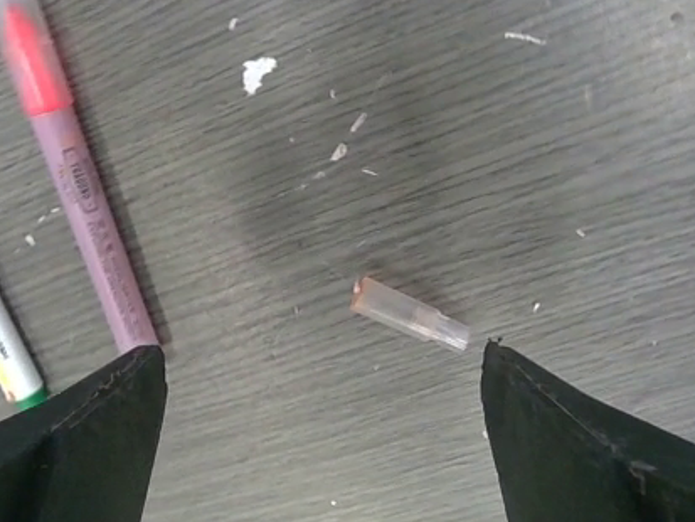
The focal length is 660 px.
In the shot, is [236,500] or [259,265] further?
[236,500]

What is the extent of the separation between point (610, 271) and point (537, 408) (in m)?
0.08

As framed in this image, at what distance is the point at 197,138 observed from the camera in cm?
17.3

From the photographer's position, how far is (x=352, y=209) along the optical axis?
0.18 m

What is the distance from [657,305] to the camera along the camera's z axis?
0.18 meters

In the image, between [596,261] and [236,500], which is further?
[236,500]

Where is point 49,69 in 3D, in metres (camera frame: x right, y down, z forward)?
(-0.073, -0.047, 0.161)

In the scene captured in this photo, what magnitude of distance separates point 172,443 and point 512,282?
11.9cm

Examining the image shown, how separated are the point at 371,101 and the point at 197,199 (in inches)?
2.10

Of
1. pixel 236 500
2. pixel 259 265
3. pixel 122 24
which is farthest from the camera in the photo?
pixel 236 500

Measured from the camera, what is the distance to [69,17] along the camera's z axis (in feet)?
0.54

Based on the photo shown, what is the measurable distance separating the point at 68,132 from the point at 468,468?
15.1 cm

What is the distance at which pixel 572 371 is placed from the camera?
0.622 ft

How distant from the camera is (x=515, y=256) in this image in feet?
0.58

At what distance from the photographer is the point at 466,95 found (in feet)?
0.54

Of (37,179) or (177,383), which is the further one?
(177,383)

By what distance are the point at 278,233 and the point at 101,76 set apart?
0.06 m

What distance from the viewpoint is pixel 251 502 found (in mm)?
218

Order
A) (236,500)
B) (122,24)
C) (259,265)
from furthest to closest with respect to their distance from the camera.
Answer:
1. (236,500)
2. (259,265)
3. (122,24)

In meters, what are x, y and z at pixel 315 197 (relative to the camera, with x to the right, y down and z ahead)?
(-0.009, -0.017, 0.176)

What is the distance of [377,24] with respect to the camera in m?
0.16

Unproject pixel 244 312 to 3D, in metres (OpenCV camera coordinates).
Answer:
(-0.030, 0.015, 0.191)

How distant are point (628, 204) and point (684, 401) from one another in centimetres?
6.4
